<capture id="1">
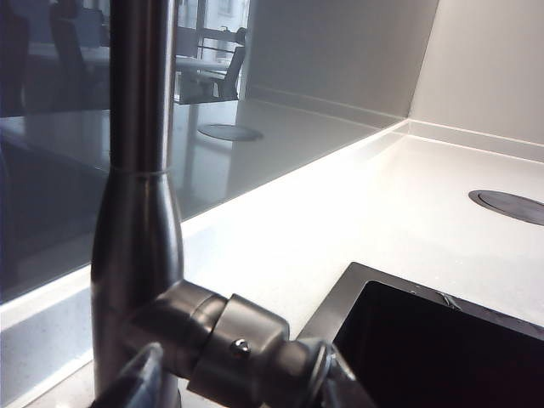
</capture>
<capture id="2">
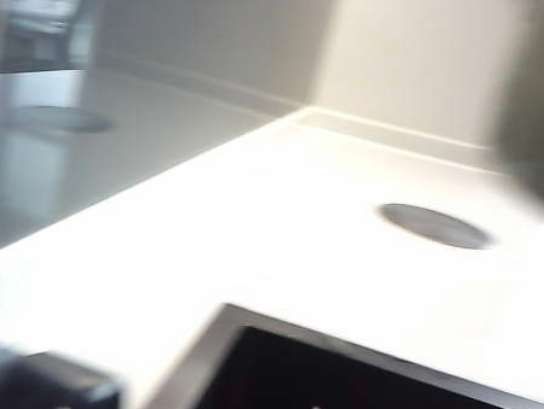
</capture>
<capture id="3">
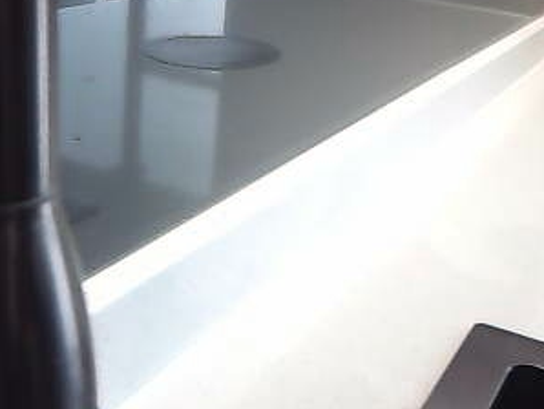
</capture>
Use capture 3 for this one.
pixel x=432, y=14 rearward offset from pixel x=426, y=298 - 20.5 centimeters
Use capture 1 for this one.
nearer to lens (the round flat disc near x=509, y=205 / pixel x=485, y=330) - pixel x=485, y=330
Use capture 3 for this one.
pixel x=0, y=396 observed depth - 18.3 centimeters
